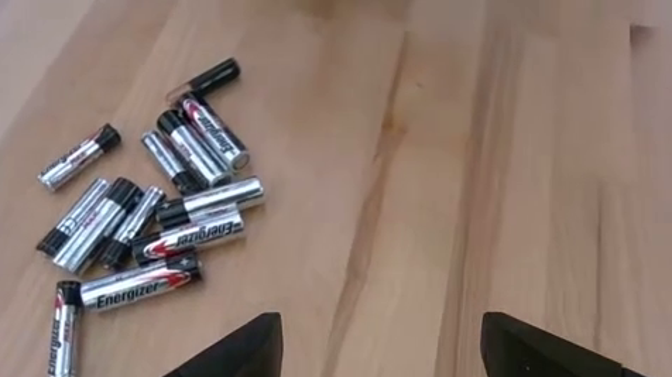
Gripper stays still; the small battery located at (68,300) moves. Left or right in the image to align? Answer: right
The silver-and-black battery located at (76,253) left or right of gripper? Answer: left
